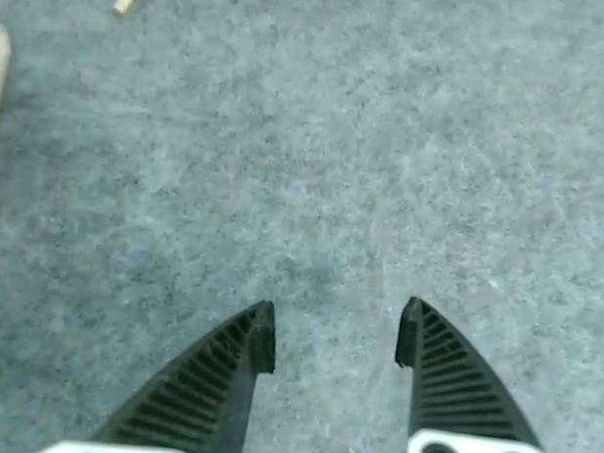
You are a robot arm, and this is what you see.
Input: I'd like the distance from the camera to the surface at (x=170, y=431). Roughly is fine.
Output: Roughly 81 millimeters
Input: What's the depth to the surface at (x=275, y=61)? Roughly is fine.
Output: Roughly 170 millimeters
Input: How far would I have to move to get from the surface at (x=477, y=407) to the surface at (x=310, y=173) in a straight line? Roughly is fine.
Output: Roughly 98 millimeters
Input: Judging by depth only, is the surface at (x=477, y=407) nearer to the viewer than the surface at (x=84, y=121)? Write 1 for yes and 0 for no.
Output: 1
